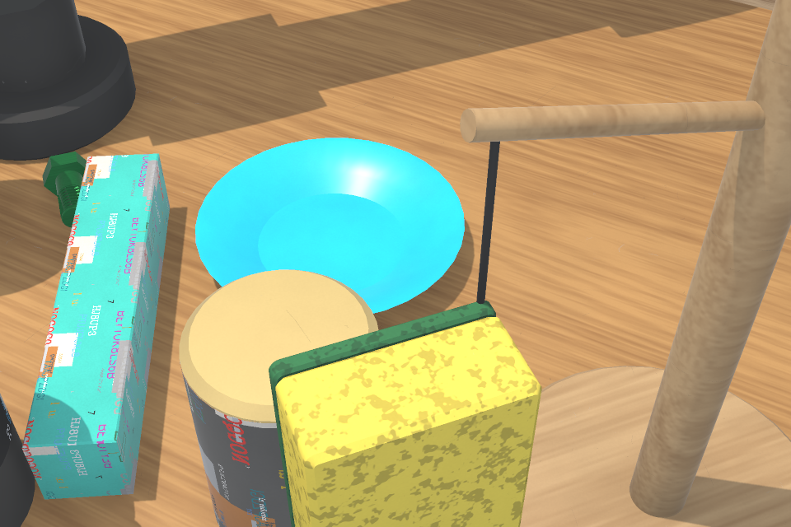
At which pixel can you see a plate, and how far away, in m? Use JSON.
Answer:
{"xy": [334, 218], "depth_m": 0.572}

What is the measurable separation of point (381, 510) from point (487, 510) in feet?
0.132

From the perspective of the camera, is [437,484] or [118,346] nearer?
[437,484]

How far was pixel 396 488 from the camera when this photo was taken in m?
0.282

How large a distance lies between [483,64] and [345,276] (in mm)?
225

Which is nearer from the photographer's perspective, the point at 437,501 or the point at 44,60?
the point at 437,501

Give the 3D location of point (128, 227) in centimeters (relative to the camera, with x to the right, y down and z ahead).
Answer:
(-13.6, -1.8, 51.3)

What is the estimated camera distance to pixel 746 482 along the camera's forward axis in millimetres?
437

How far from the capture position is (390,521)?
29.3 centimetres

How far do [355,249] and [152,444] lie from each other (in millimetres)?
155

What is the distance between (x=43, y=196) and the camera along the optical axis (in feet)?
1.941

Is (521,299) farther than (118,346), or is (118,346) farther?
(521,299)

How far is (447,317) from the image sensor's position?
0.962 ft

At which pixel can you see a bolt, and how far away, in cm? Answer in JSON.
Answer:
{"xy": [65, 182], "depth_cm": 57.0}

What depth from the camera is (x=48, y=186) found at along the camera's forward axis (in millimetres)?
580

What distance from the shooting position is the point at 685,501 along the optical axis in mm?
425

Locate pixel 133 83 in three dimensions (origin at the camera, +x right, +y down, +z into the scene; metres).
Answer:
(-0.170, -0.116, 0.652)

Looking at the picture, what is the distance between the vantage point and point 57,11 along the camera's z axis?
1.933ft

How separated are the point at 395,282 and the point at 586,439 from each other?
0.439ft
